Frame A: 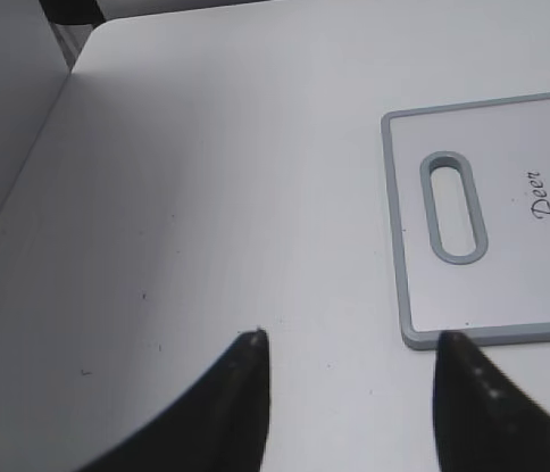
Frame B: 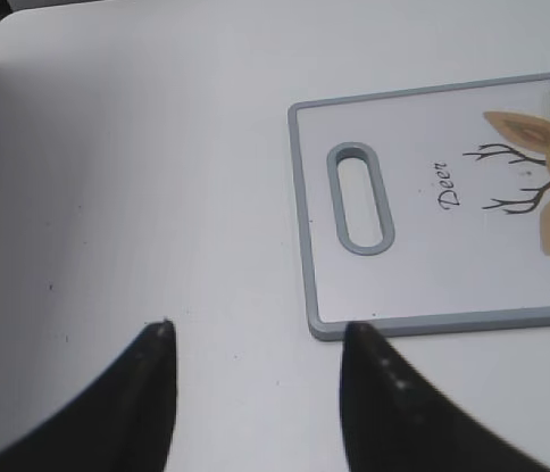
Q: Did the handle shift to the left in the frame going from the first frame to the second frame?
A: Yes.
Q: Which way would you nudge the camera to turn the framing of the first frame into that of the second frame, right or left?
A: Right.
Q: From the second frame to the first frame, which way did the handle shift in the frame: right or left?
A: Right.
